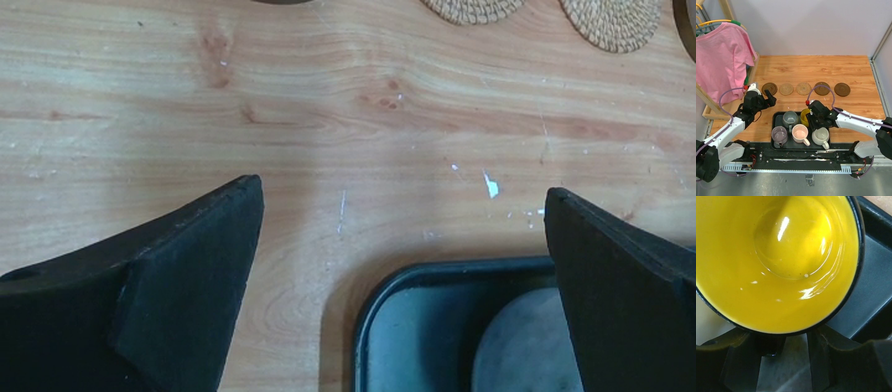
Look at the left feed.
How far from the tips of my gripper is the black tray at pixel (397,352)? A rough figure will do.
14 cm in a straight line.
